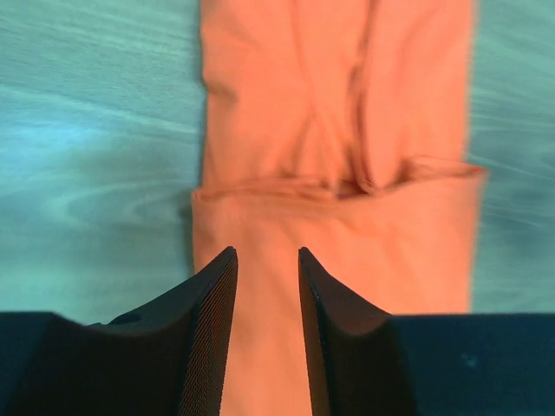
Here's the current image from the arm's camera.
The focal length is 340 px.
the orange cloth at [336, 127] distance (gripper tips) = 11.9 centimeters.
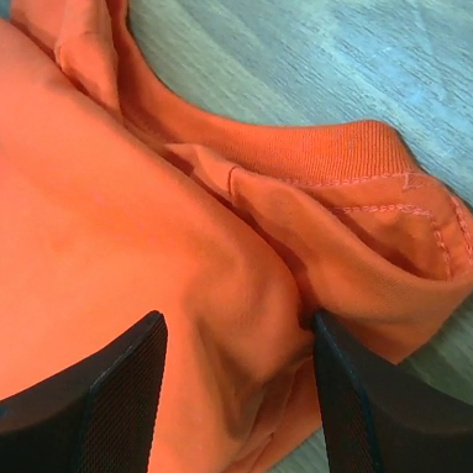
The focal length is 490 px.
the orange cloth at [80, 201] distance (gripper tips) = 7.6 centimeters.
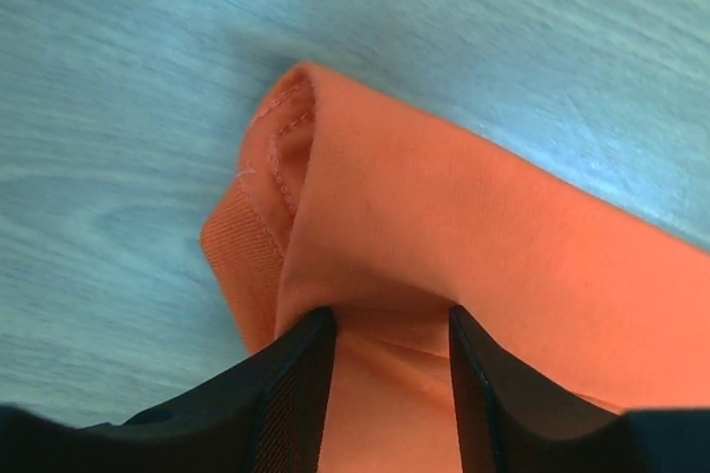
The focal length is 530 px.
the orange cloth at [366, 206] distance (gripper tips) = 3.1 centimeters.
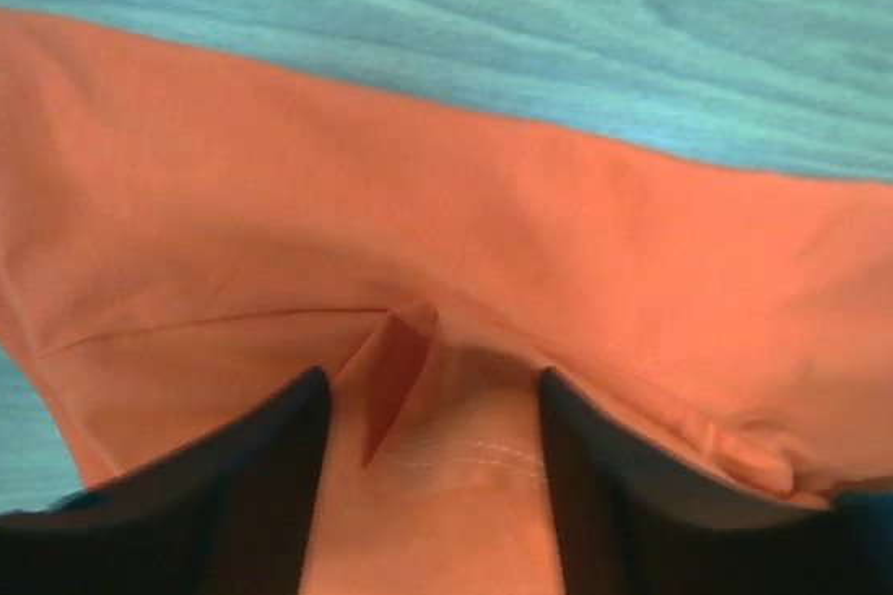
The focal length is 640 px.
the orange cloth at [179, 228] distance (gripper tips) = 7.0 centimeters.
